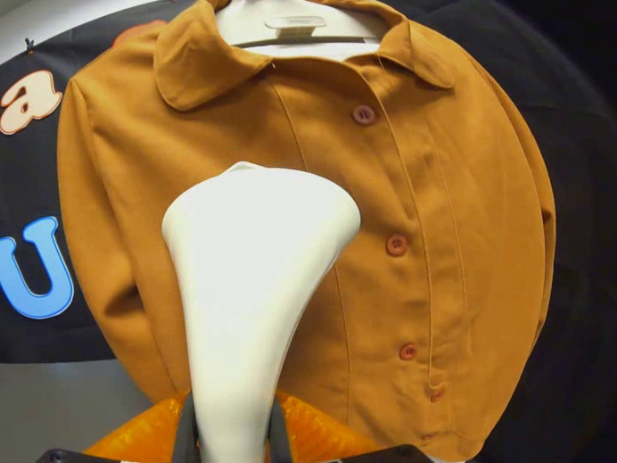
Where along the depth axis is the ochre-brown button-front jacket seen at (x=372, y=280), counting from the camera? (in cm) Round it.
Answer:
21 centimeters from the camera.
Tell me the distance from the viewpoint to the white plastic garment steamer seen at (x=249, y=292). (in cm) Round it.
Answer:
I'd estimate 12 centimeters.
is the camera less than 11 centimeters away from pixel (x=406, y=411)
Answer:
No
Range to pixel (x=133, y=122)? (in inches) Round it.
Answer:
Estimated at 7 inches.
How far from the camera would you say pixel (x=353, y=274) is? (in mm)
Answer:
It's 210 millimeters away.
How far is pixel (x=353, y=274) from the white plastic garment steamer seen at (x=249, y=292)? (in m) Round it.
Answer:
roughly 0.11 meters
